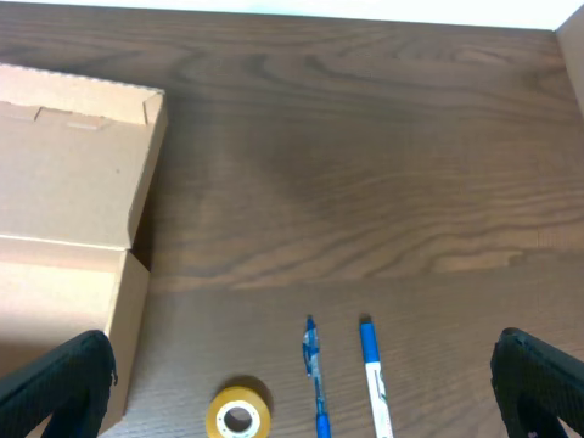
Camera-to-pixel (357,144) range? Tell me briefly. 47.6 centimetres from the camera.
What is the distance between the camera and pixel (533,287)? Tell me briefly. About 45.4 centimetres from the camera.
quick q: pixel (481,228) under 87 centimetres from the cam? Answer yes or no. yes
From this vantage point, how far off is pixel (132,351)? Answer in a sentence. It's about 35.8 centimetres away.
